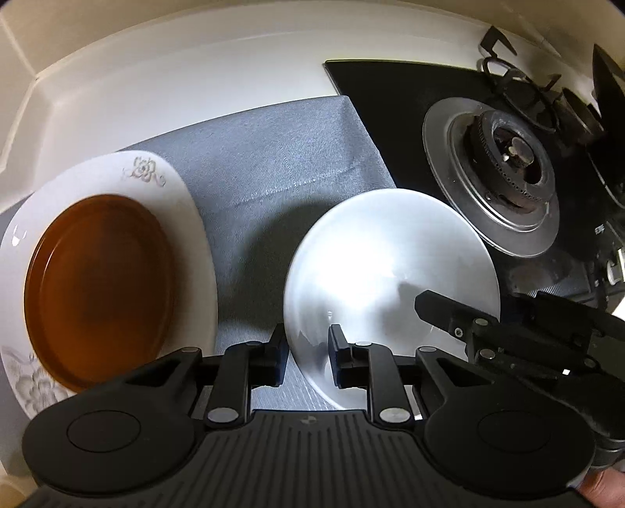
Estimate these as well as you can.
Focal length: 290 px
[request] From this vantage point, how far off is the white flowered plate @ (188, 219)?
[reply] 175 mm.
[request] how far is the grey mat @ (274, 156) from the brown plate @ (98, 289) in real life
[reply] 170 mm.
[request] The surface at (205, 340) to the steel gas burner @ (508, 156), how far?
[reply] 304 mm.
[request] camera to the surface at (426, 360) distance pls
[reply] 86 mm.
[request] What's the front-to-back distance from the surface at (418, 327) to the surface at (223, 252), relative to the camera?
[reply] 32 mm.
[request] The brown plate @ (98, 289) — depth?
[reply] 169 mm.
[request] What is the direct line distance between the white flowered plate @ (188, 219) and the surface at (426, 360)?
[reply] 158 mm.
[request] Give me the range from the camera to the white bowl @ (391, 266).
[reply] 171 mm.
